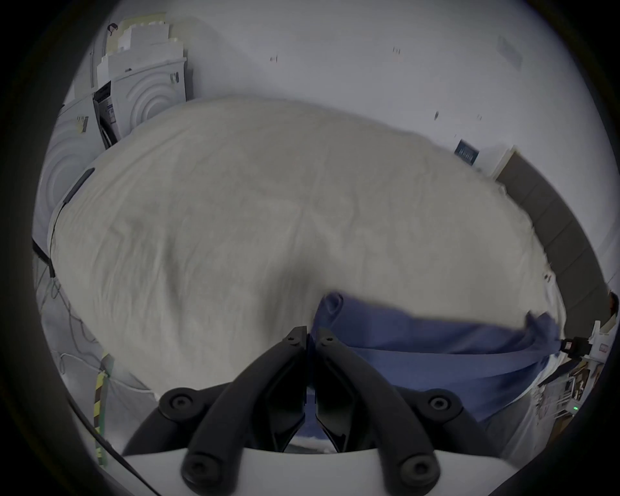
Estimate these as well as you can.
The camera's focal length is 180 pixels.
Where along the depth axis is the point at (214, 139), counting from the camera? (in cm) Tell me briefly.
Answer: In this image, the depth of the point at (214, 139) is roughly 36.6 centimetres.
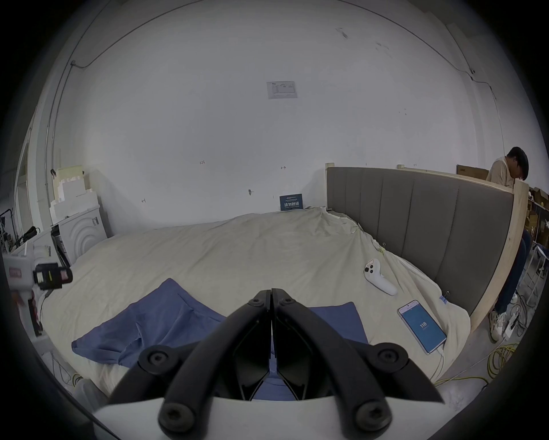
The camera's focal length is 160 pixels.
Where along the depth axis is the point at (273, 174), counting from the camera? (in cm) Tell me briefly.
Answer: In this image, the depth of the point at (273, 174) is roughly 119.9 centimetres.
